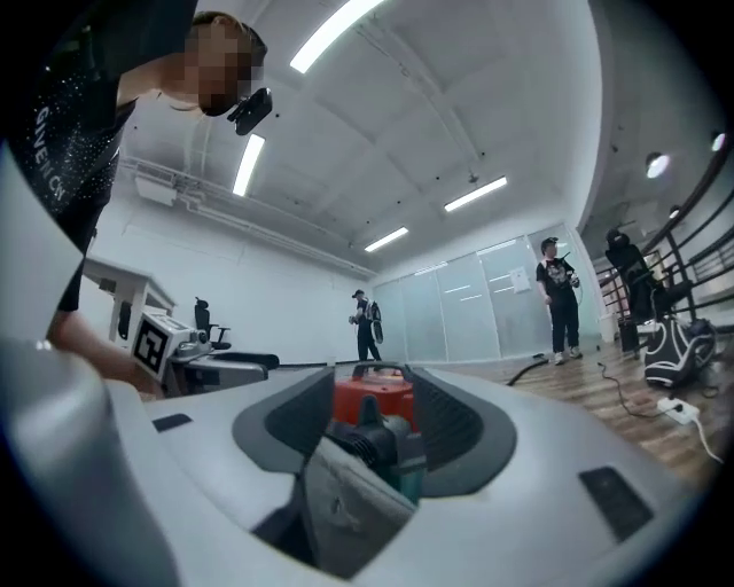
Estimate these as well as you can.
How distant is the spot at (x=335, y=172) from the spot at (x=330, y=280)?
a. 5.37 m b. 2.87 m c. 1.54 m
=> b
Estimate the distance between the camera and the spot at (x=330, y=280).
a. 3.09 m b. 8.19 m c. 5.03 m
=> c
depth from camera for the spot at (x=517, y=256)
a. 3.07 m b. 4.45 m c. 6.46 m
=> a
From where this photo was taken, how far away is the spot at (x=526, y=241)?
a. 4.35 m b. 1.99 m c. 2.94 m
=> c
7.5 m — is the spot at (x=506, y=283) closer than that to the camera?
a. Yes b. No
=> a
